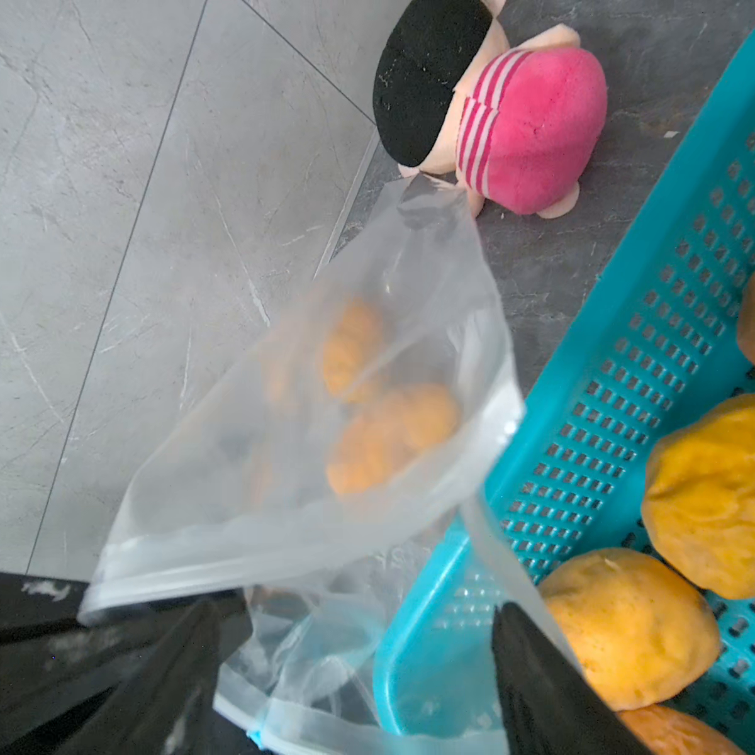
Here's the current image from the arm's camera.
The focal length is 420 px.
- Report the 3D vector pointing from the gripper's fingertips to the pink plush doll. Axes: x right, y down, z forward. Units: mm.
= (96, -210, 170)
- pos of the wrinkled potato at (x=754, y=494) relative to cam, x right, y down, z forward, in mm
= (158, 43, 169)
